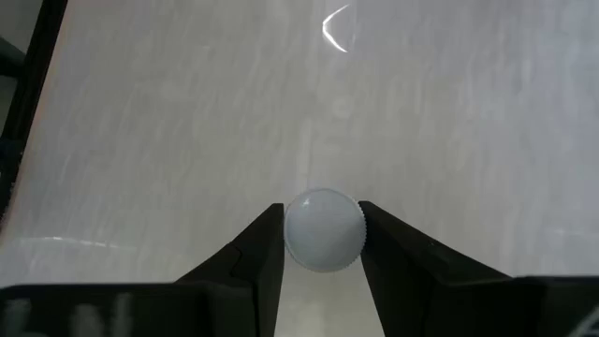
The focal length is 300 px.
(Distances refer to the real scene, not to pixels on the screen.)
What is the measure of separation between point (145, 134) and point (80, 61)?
0.07m

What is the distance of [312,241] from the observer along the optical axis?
8.8 centimetres

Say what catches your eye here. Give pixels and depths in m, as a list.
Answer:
- white cap [323, 229]: 0.088 m

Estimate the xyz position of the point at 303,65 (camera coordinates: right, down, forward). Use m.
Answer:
(0.004, -0.060, 0.178)

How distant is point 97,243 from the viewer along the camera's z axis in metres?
0.17

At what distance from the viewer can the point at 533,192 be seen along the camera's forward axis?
148 mm

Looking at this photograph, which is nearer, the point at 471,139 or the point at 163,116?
the point at 471,139

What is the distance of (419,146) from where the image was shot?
0.524 feet

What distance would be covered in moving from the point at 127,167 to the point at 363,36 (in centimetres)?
15.8

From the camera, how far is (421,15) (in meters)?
0.17

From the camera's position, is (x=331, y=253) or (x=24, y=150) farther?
(x=24, y=150)

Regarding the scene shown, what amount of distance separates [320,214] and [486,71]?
5.39 inches

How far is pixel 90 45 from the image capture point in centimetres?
20.3

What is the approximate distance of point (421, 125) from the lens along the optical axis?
16.2 cm

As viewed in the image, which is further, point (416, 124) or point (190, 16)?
point (190, 16)

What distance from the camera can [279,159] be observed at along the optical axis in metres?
0.17

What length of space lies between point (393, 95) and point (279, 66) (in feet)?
0.22

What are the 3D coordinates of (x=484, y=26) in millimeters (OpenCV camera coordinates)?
(104, -79, 168)
